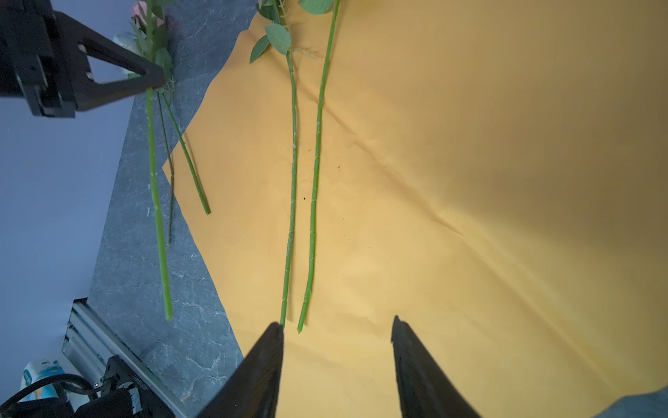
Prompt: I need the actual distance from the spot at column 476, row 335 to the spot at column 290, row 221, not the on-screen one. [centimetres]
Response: 21.7 centimetres

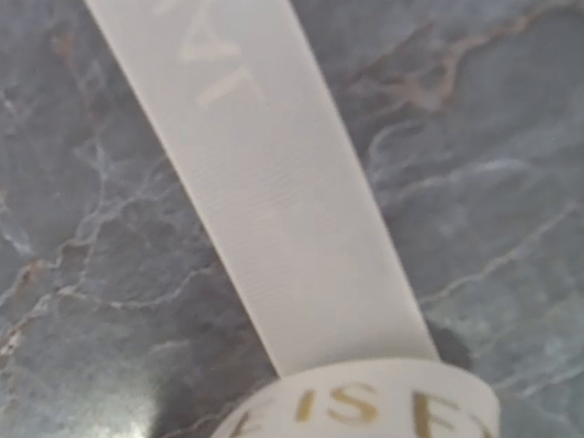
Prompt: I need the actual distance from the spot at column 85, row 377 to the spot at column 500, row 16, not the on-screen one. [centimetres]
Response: 8.6 centimetres

